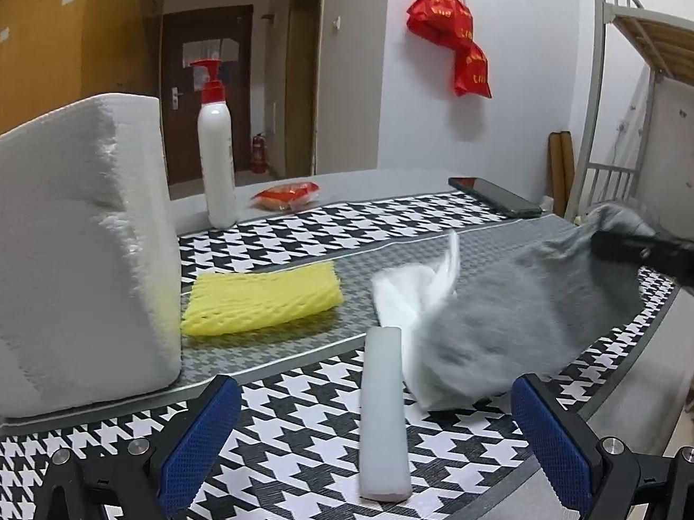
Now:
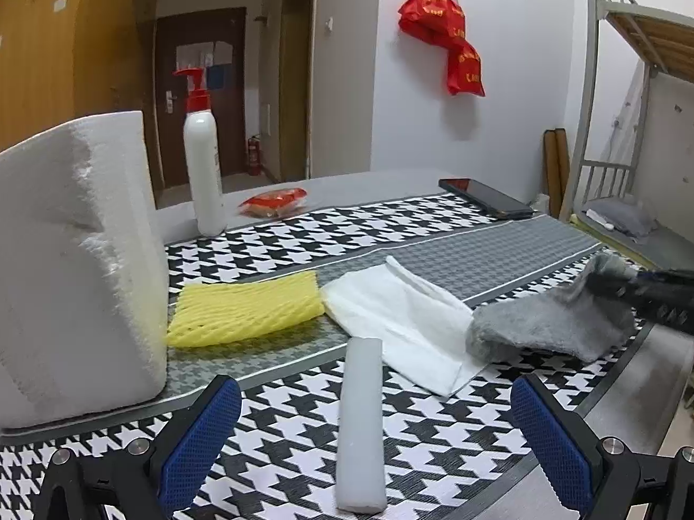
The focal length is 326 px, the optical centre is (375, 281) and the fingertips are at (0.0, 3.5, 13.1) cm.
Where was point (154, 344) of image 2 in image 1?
[169, 331]
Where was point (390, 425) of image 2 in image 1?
[411, 414]
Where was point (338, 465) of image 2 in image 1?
[361, 454]
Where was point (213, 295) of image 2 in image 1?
[228, 284]
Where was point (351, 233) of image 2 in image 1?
[364, 228]
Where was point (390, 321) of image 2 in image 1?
[409, 311]
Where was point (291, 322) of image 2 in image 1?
[310, 311]
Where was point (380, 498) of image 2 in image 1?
[405, 486]
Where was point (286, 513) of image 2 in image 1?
[309, 503]
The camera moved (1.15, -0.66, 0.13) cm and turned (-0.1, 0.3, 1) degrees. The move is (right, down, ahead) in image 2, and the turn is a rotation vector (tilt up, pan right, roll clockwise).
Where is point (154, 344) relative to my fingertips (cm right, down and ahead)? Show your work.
Same point in image 1: (169, 331)
Lens distortion: too large to triangulate
Estimated depth: about 15.5 cm
Right of the camera: about -12.8 cm
Down from the camera: about 3.7 cm
From the fingertips = (right, down, depth) - fingertips = (-12.8, 3.7, 15.5) - (0.0, 3.5, 13.1) = (-12.8, 0.2, 2.4) cm
Is that point where the fingertips would close? no
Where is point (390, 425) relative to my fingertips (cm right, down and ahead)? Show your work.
Same point in image 1: (411, 414)
Lens distortion: small
With the camera's turn undone = (411, 414) rotated by (0.1, -0.3, -1) degrees = (412, 413)
Parallax in x = 412 - 390 = 22 px
Pixels from centre = 412 - 375 = 37 px
Depth = (focal length * move right - pixels from centre * move ahead) / parallax = (326 * 1.15 - 37 * 0.13) / 22 = (374.9 - 4.81) / 22 = 370.09 / 22 = 16.8 cm
Right of the camera: about 0.8 cm
Down from the camera: about 8.0 cm
From the fingertips = (right, down, depth) - fingertips = (0.8, 8.0, 16.8) - (0.0, 3.5, 13.1) = (0.8, 4.5, 3.7) cm
Is that point where the fingertips would close? no
